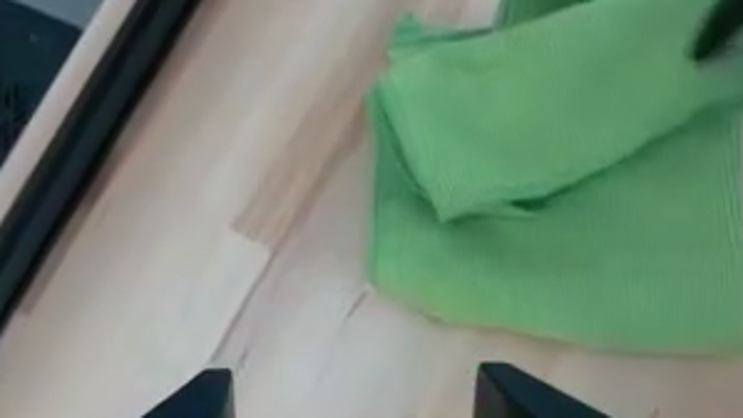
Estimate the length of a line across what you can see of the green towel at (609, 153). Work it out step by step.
True size ~ 15.6 cm
Opposite edges: (370, 123), (740, 170)
Size in the image = sqrt((740 - 370)**2 + (170 - 123)**2) = 373 px
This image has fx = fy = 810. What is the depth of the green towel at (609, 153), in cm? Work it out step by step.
Distance from the camera = focal length * true size / size in the image = 810 * 15.6 / 373 = 33.9 cm
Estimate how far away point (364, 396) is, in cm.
35.6
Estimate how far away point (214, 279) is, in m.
0.38
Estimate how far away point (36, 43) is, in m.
0.71
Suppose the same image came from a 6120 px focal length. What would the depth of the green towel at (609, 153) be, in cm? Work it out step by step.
Distance from the camera = focal length * true size / size in the image = 6120 * 15.6 / 373 = 256.0 cm
